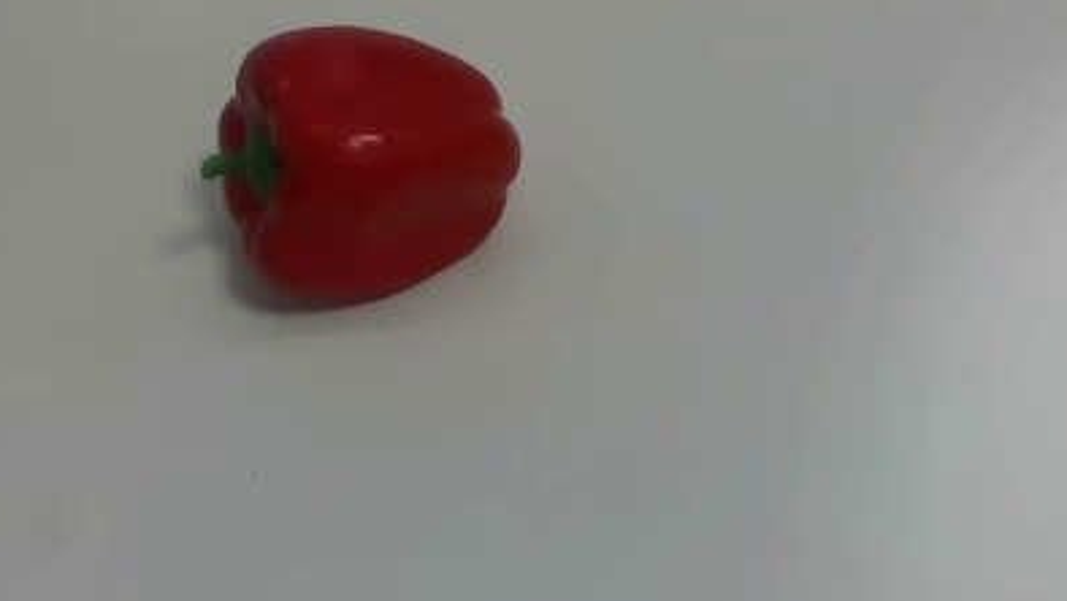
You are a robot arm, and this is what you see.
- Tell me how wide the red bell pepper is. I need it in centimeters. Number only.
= 9.1
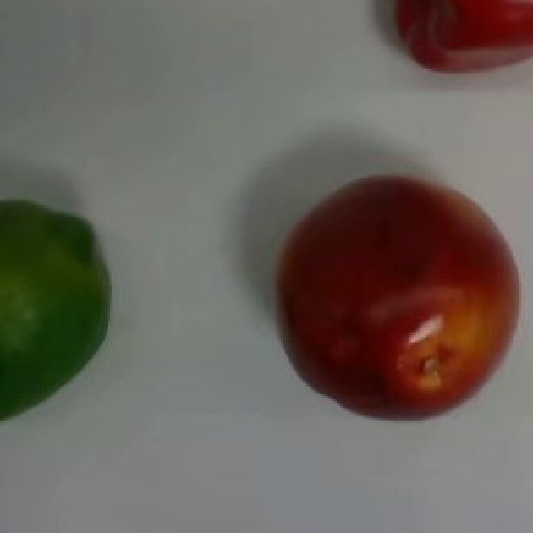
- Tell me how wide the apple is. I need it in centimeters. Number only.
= 7.2
